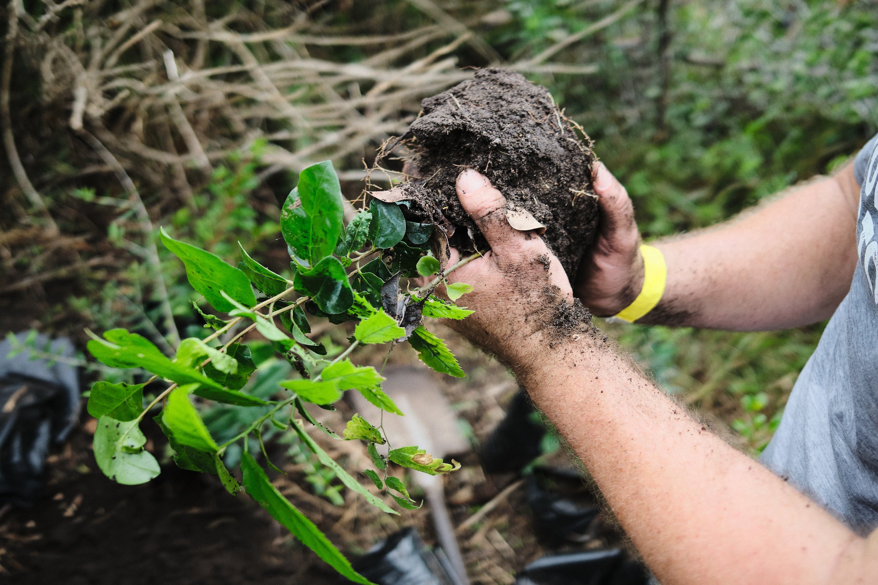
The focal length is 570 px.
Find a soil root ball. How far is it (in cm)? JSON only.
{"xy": [506, 158], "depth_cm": 38.5}
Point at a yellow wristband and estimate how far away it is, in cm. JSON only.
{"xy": [649, 286], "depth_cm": 47.9}
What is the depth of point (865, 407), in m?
0.317
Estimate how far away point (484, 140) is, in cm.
38.4
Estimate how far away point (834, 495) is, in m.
0.345
